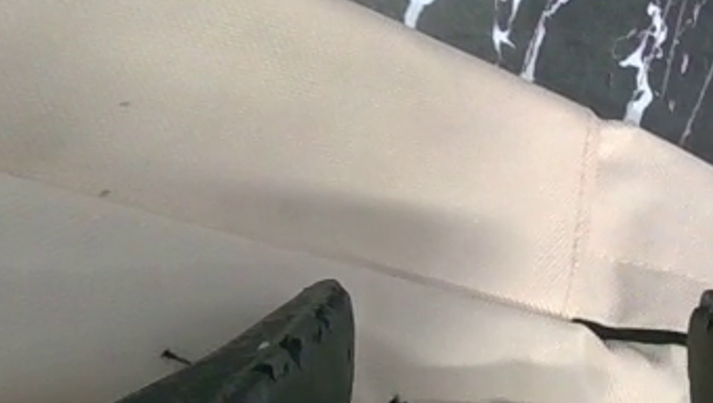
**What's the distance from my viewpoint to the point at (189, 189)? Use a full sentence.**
The point at (189, 189) appears at a camera distance of 15.8 centimeters.

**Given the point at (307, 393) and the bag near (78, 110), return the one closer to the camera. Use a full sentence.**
Measured from the camera, the closer of the point at (307, 393) and the bag near (78, 110) is the point at (307, 393).

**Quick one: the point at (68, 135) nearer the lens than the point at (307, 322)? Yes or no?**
No.

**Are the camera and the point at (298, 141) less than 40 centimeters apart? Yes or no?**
Yes.

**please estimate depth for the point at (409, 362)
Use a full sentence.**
In this image, the depth of the point at (409, 362) is roughly 17.3 centimeters.

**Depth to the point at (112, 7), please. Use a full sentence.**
The camera is separated from the point at (112, 7) by 14.6 centimeters.

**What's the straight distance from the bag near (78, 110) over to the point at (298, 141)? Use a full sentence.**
The real-world distance between the bag near (78, 110) and the point at (298, 141) is approximately 3.8 centimeters.

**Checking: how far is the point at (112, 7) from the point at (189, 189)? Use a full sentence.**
Measured point to point, the point at (112, 7) and the point at (189, 189) are 3.1 centimeters apart.

